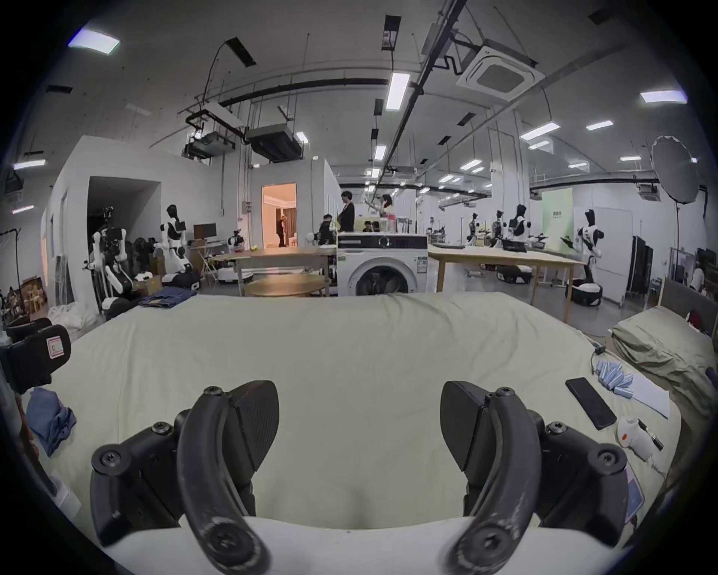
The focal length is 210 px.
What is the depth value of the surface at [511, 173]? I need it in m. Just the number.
4.71
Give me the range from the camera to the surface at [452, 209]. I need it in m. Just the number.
6.99
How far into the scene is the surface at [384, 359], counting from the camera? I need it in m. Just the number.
0.47
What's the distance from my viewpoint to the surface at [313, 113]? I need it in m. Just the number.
5.56
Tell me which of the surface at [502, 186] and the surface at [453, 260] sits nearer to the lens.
surface at [453, 260]
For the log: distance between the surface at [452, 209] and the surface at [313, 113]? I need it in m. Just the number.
6.01
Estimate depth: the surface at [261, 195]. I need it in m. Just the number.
5.68
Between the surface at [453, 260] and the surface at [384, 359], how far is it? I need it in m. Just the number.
1.05
